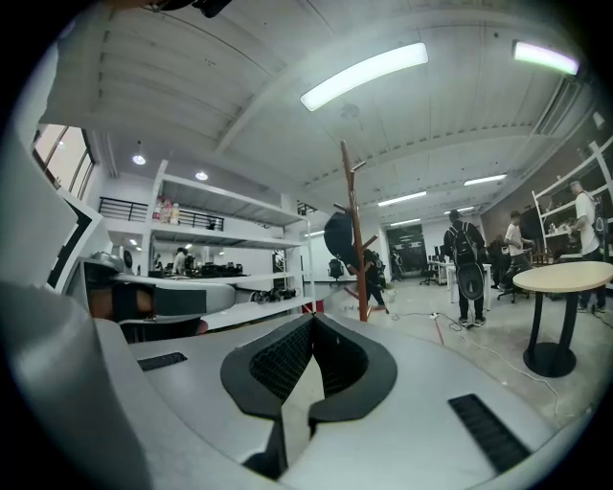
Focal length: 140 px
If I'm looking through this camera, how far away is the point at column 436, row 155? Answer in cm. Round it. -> 190 cm.
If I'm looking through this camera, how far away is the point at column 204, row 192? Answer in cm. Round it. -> 114 cm.
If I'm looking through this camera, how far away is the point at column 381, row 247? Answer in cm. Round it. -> 469 cm.
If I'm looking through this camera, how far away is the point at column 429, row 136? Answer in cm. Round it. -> 154 cm.
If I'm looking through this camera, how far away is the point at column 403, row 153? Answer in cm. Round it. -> 188 cm.
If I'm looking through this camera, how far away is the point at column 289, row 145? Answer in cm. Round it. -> 192 cm.
